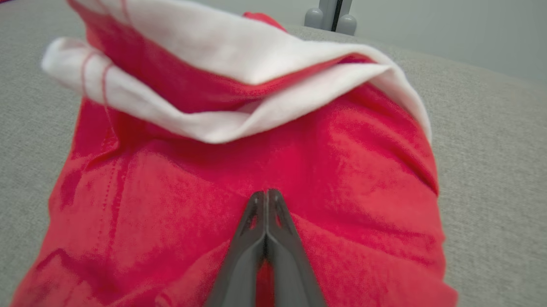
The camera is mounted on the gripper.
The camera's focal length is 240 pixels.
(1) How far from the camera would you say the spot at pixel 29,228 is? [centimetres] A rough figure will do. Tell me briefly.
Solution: The spot at pixel 29,228 is at a depth of 11 cm.
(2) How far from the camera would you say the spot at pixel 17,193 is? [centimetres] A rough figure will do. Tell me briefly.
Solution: The spot at pixel 17,193 is at a depth of 12 cm.
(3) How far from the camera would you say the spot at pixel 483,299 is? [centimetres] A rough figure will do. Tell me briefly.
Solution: The spot at pixel 483,299 is at a depth of 11 cm.
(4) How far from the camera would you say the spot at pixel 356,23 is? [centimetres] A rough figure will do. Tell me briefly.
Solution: The spot at pixel 356,23 is at a depth of 55 cm.
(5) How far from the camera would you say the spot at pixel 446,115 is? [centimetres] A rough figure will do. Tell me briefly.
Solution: The spot at pixel 446,115 is at a depth of 18 cm.
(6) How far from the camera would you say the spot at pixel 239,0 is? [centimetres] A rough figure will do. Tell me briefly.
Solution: The spot at pixel 239,0 is at a depth of 59 cm.
